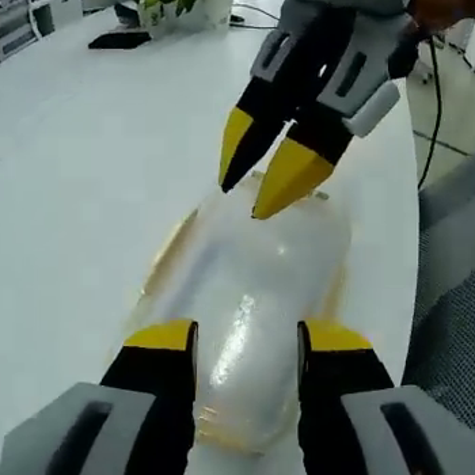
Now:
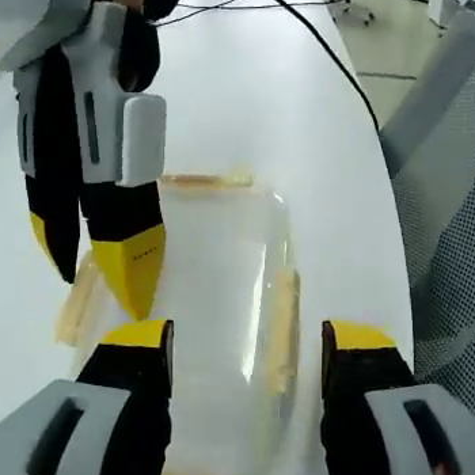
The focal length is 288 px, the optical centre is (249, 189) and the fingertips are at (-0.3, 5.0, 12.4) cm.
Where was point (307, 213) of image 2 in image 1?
[363, 245]
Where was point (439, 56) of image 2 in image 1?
out of view
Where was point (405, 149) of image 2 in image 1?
[438, 212]
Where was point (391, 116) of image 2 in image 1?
[435, 181]
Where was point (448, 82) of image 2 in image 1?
out of view
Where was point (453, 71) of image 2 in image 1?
out of view
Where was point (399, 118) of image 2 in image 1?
[441, 185]
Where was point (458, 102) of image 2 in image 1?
out of view
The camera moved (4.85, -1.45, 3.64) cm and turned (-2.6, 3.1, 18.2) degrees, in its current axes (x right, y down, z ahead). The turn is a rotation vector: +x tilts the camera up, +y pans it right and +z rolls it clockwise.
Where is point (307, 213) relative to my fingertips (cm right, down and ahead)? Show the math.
Match in image 1: (363, 245)
Lens distortion: too large to triangulate
Depth ≈ 23.8 cm
Right of the camera = (x - centre x) · depth / focal length = (307 - 249) · 23.8 / 288 = 4.8 cm
Down from the camera = (y - centre y) · depth / focal length = (213 - 189) · 23.8 / 288 = 2.0 cm
Offset = (right, down, depth) - fingertips = (4.8, 2.0, 23.8) - (-0.3, 5.0, 12.4) = (5.1, -3.0, 11.4) cm
Between the fingers? no
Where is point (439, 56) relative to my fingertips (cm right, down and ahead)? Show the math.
Match in image 1: out of view, so can't triangulate
Depth ≈ 19.9 cm
Right of the camera ≈ 17.3 cm
Down from the camera ≈ -12.1 cm
Offset = (right, down, depth) - fingertips = (17.3, -12.1, 19.9) - (-0.3, 5.0, 12.4) = (17.6, -17.1, 7.5) cm
Between the fingers? no
